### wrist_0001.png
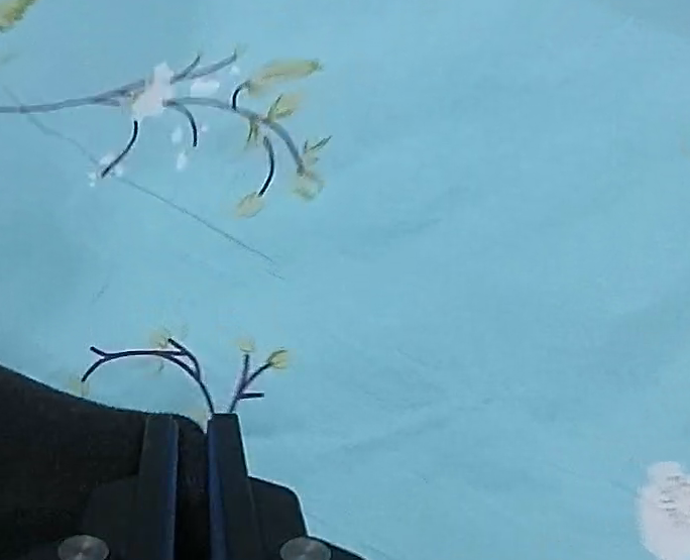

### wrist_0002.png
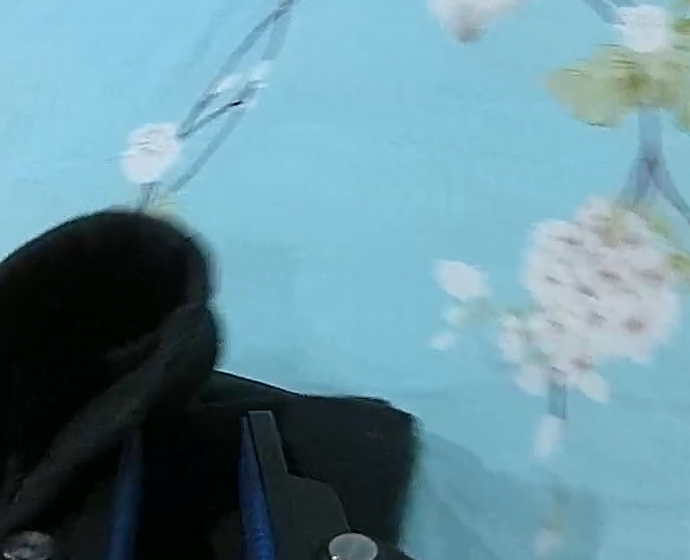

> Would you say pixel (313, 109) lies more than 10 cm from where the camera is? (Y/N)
Y
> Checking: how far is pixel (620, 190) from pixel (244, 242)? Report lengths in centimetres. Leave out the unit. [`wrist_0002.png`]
13.4
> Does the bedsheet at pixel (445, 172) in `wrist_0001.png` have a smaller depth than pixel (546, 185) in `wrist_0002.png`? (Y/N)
N
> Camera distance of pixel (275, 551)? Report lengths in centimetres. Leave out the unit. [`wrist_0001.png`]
8.1
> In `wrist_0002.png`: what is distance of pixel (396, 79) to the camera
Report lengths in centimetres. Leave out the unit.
22.4
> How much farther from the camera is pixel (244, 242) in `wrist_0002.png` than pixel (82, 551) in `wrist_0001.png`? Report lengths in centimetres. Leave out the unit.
15.5
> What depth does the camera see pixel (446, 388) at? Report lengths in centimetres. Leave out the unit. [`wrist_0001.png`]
18.6
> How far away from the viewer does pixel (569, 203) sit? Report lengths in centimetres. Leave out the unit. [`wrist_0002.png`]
17.9
